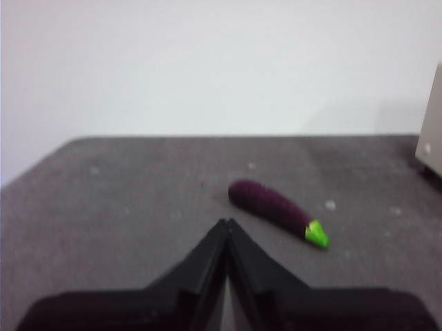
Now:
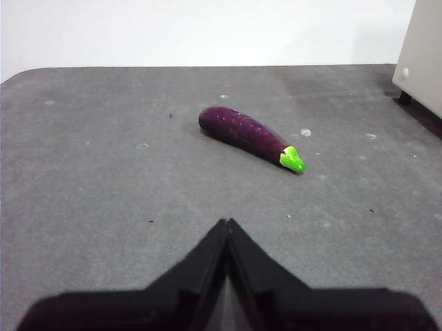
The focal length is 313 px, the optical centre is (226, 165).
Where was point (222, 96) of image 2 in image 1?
[249, 166]
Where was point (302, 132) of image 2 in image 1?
[327, 205]
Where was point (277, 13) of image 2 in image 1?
[302, 90]
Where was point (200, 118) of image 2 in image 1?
[230, 190]
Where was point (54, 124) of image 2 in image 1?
[98, 191]
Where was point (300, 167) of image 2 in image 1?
[325, 244]
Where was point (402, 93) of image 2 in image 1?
[425, 168]
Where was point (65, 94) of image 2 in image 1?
[109, 162]
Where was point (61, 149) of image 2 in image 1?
[104, 217]
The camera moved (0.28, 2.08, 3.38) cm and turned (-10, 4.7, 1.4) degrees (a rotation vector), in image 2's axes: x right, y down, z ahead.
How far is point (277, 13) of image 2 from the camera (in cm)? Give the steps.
In image 1: (302, 90)
Lens distortion: small
With the camera's turn undone = (302, 90) rotated by (10, -4.7, -1.4) degrees = (276, 29)
Shift in y = 29 − 13 = 16 px
Pixels from centre = 29 − 165 = -136 px
Depth = (focal length × move down − pixels from centre × move ahead) / shift = (313 × 2.08 − (-136) × 3.38) / 16 = (651.04 − (-459.68)) / 16 = 1110.72 / 16 = 69.4 cm
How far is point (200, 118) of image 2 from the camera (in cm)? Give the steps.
In image 1: (230, 190)
Lens distortion: small
With the camera's turn undone = (230, 190) rotated by (10, -4.7, -1.4) degrees = (204, 135)
Shift in y = 135 − 118 = 17 px
Pixels from centre = 135 − 165 = -30 px
Depth = (focal length × move down − pixels from centre × move ahead) / shift = (313 × 2.08 − (-30) × 3.38) / 17 = (651.04 − (-101.4)) / 17 = 752.44 / 17 = 44.3 cm
